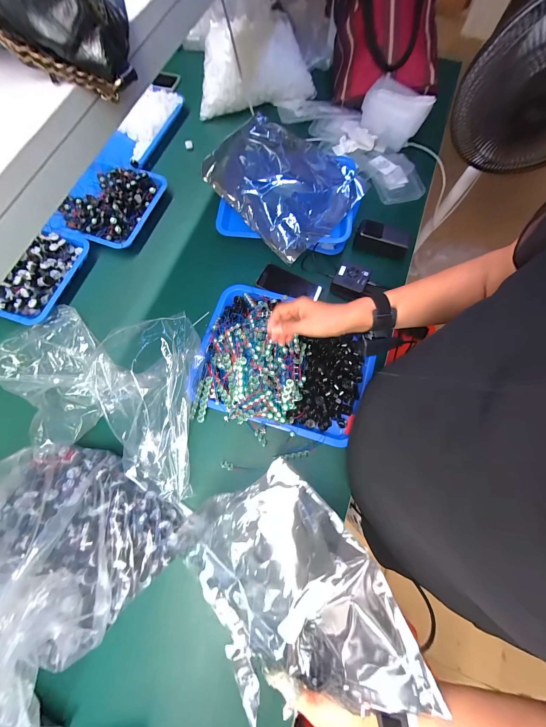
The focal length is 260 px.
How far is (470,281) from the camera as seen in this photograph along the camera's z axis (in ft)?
1.165

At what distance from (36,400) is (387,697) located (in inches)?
27.01

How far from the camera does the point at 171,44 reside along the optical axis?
0.358m

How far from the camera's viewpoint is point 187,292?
2.346 ft

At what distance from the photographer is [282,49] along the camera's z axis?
2.041 feet

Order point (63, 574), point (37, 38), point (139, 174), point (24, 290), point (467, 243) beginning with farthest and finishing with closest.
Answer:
1. point (467, 243)
2. point (139, 174)
3. point (24, 290)
4. point (63, 574)
5. point (37, 38)

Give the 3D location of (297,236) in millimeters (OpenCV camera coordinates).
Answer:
(58, -302, 612)

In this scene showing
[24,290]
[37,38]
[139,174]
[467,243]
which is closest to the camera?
[37,38]

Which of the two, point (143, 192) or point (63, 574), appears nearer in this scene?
point (63, 574)

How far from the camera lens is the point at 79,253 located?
2.185ft

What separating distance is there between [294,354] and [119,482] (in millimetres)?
401

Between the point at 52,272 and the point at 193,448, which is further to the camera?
the point at 52,272

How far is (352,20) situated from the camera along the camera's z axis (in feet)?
2.168

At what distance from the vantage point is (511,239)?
4.346 ft

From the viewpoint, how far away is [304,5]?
0.695 meters

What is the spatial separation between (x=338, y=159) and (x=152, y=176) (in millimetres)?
493

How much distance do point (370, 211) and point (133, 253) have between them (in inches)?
26.39

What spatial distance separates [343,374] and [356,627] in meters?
0.392

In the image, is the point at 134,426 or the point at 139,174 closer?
the point at 134,426

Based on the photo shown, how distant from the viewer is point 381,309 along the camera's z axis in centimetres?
39.5

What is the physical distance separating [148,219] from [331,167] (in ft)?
1.656

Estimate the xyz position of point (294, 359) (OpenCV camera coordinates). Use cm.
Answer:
(4.5, -0.7, 53.2)

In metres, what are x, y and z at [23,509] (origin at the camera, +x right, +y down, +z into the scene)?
(-0.438, 0.256, 0.459)
